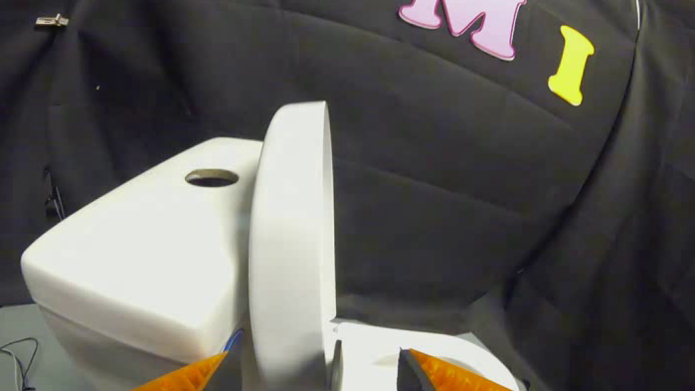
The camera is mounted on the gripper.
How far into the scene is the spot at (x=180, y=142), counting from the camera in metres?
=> 0.738 m
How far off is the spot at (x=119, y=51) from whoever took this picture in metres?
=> 0.607 m
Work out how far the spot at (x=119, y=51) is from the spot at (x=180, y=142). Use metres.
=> 0.352 m
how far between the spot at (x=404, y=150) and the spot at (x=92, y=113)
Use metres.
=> 0.851 m
